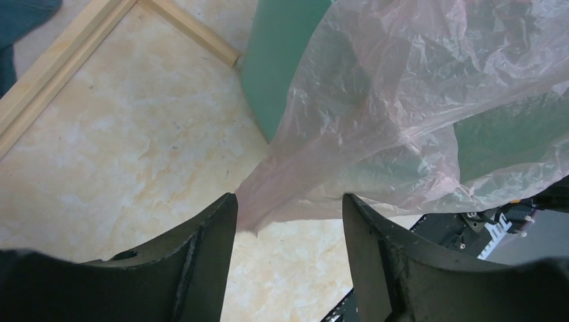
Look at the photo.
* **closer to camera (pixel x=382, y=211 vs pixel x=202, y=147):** pixel x=382, y=211
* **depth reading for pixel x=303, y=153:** 13.9 cm
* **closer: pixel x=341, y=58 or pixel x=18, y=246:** pixel x=341, y=58
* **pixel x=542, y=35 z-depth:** 11.6 cm
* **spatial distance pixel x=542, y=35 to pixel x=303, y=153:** 10.9 cm
